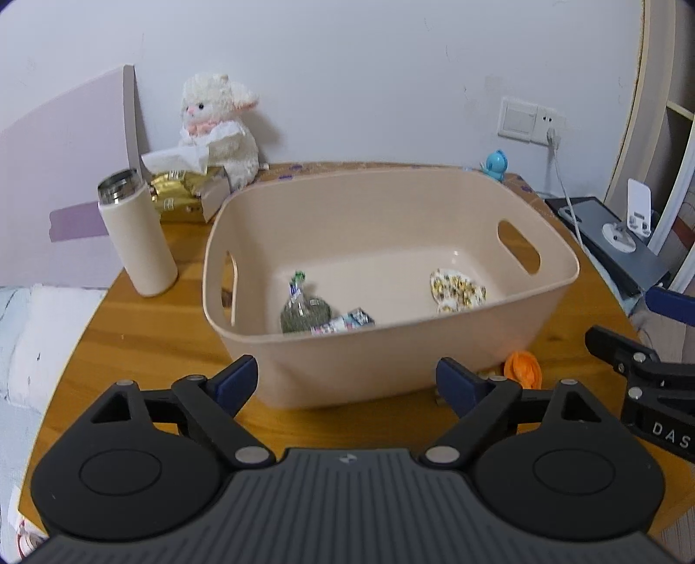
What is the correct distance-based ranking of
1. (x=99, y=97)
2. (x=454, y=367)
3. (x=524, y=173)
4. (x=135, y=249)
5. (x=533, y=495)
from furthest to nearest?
(x=524, y=173) > (x=99, y=97) > (x=135, y=249) > (x=454, y=367) > (x=533, y=495)

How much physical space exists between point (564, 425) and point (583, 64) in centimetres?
79.8

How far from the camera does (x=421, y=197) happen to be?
359 millimetres

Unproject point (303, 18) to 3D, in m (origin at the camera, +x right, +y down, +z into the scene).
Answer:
(-0.081, -0.484, 0.445)

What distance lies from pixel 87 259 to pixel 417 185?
32.61 inches

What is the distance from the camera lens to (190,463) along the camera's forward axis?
52 millimetres

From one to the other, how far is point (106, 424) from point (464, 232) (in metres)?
0.399

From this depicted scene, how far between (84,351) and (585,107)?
3.354 ft

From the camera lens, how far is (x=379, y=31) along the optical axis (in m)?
0.465

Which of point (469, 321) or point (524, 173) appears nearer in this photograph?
point (469, 321)

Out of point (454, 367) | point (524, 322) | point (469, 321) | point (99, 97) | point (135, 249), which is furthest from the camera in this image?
point (99, 97)

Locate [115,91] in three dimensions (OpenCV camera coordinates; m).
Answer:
(-0.483, -0.398, 0.454)

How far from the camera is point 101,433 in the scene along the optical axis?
0.054 metres

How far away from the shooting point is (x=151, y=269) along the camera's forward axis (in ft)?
1.110

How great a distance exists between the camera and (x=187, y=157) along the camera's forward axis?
44.8 centimetres

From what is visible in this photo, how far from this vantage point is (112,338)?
1.006 feet

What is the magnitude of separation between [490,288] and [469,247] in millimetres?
62

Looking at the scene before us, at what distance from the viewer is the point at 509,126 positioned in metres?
0.577

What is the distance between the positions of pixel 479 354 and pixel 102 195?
0.398m

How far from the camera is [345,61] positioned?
1.668 feet

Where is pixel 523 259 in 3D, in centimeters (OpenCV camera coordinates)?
(25.0, -3.2, 41.4)

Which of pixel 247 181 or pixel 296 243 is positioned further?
pixel 247 181

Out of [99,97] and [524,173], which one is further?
[524,173]
